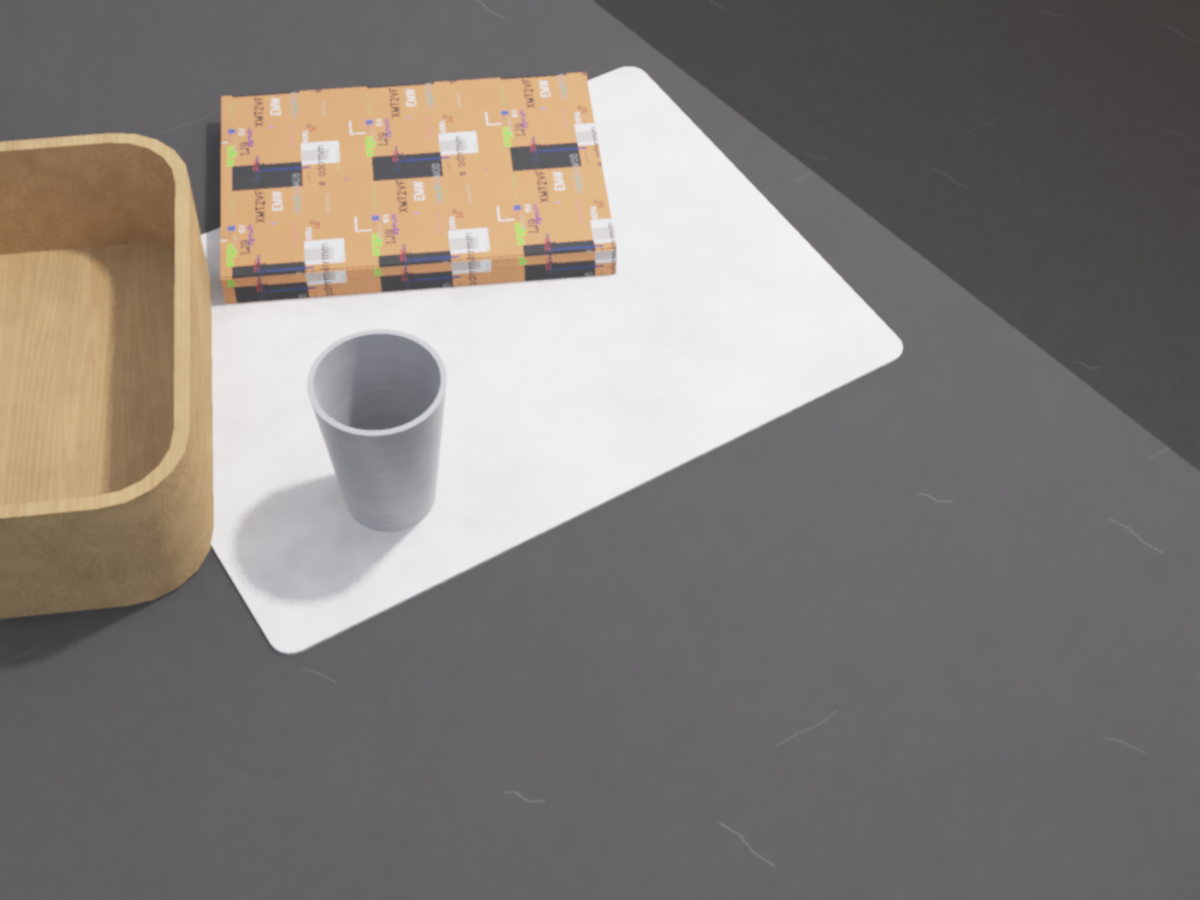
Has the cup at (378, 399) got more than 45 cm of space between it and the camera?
Yep

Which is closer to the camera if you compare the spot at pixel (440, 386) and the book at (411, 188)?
The spot at pixel (440, 386)

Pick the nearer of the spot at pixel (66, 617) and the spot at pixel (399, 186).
The spot at pixel (66, 617)

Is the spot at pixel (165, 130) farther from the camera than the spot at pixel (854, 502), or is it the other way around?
The spot at pixel (165, 130)

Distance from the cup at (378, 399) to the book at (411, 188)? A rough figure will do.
About 19 cm

